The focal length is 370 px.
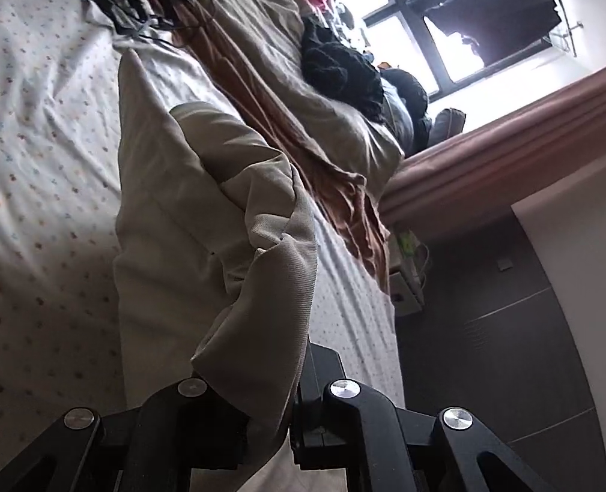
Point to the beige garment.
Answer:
[197,188]

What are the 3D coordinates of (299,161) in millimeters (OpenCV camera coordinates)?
(-6, -215, 924)

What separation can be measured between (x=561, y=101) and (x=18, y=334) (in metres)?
2.16

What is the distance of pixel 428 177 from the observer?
1795 millimetres

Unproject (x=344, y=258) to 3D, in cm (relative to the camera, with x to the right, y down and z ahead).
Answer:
(11.0, 3.5, 97.3)

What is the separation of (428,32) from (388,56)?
359mm

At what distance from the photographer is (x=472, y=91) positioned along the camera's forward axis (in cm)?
245.4

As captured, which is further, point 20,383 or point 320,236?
point 320,236

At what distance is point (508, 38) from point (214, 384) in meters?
2.27

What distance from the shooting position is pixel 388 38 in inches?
89.43

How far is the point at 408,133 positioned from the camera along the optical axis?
1853 mm

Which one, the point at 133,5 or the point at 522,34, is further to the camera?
the point at 522,34

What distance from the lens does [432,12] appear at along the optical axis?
160.3cm

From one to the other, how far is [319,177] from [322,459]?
96.0 centimetres

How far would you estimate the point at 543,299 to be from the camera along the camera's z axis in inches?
65.76

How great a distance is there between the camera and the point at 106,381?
270 mm

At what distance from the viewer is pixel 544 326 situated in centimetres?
158.6

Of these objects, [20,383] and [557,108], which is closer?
[20,383]
